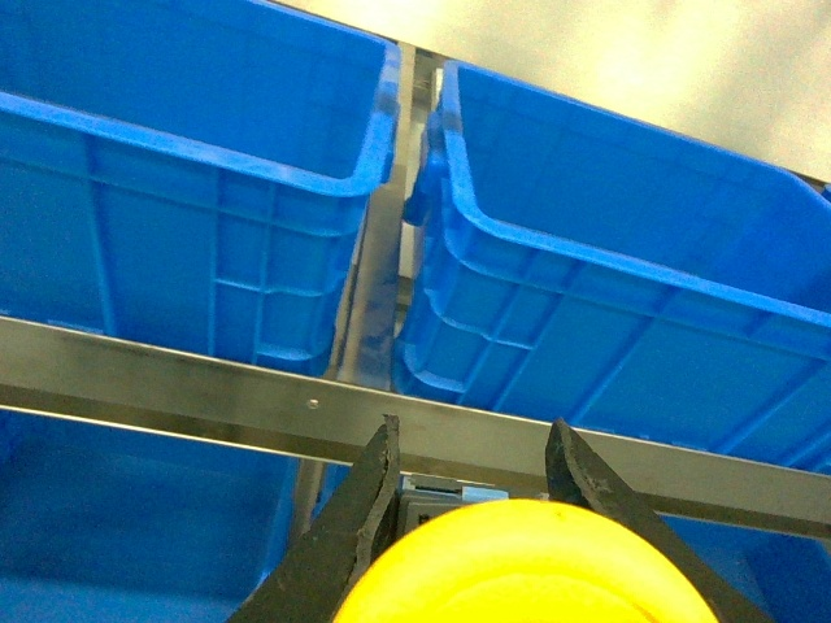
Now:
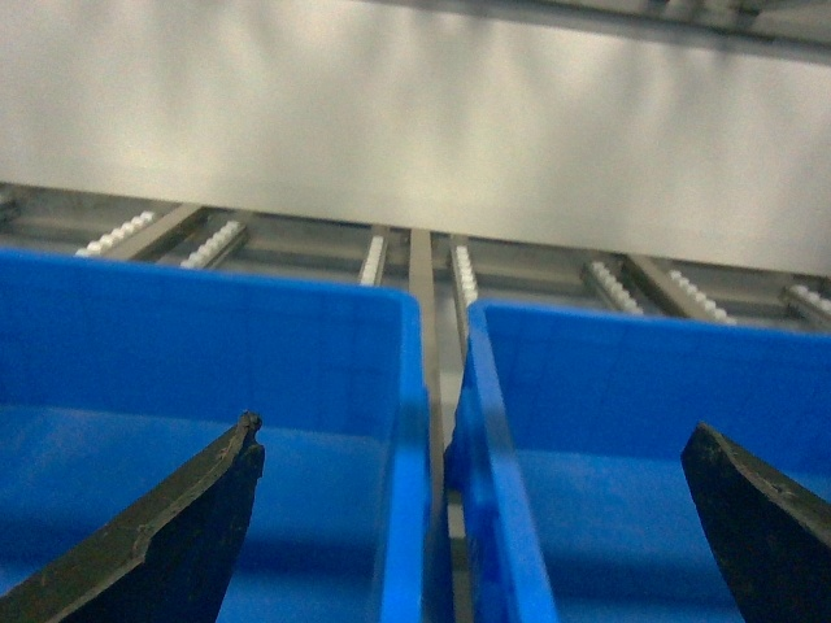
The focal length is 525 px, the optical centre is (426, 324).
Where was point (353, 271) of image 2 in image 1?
hidden
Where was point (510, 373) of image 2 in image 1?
[472, 136]
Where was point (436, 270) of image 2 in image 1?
[413, 85]
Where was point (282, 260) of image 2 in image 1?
hidden
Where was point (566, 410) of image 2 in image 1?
[511, 180]
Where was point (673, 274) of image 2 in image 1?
hidden
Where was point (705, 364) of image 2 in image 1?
[627, 155]
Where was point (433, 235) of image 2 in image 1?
[413, 52]
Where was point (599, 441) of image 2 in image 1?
[532, 214]
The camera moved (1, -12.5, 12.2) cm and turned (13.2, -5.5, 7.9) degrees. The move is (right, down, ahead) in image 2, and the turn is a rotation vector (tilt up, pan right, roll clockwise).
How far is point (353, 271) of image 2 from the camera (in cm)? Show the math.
Same point in image 1: hidden, so can't triangulate
Estimated depth ≈ 106.6 cm
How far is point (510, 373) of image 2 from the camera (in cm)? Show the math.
Same point in image 1: (472, 136)
Lens distortion: small
Corrected for the turn = (472, 136) rotated by (-13.2, 5.5, -7.9) degrees = (502, 255)
Parallax in y = 255 - 373 = -118 px
Pixels from centre = 255 - 324 = -69 px
Depth = (focal length × move down - pixels from centre × move ahead) / parallax = (525 × (-12.5) - (-69) × 12.2) / (-118) = (-6562.5 - (-841.8)) / (-118) = -5720.7 / (-118) = 48.5 cm
